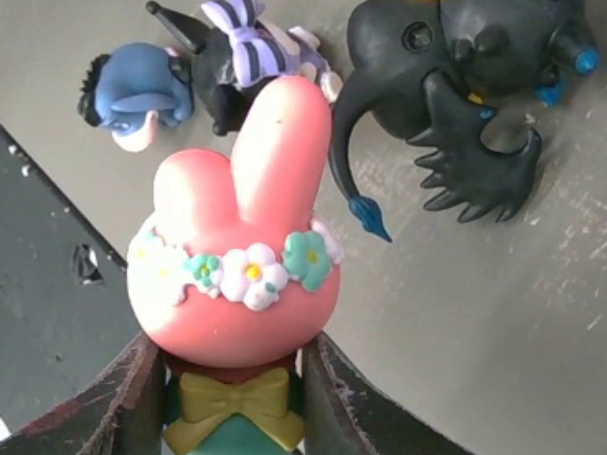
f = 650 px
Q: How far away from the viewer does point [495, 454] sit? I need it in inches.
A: Approx. 7.5 inches.
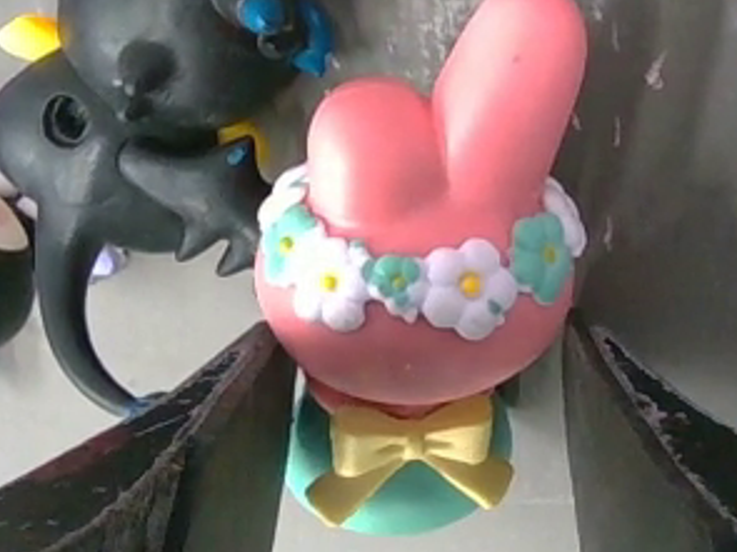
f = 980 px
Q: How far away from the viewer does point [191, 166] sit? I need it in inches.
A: Approx. 6.0 inches.
